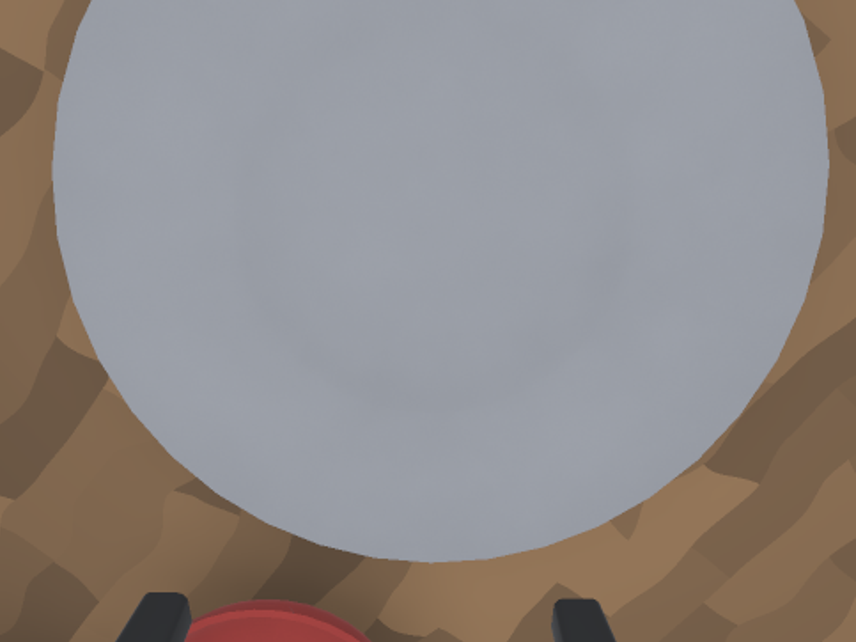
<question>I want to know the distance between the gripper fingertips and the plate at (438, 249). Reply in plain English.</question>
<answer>It's 4.4 in.</answer>
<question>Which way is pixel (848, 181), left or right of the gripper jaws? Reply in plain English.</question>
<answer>Should be right.</answer>
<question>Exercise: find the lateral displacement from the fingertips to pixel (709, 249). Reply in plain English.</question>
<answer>Maybe 3.8 in to the right.</answer>
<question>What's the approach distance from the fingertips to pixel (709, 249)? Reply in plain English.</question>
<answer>Still 3.6 in.</answer>
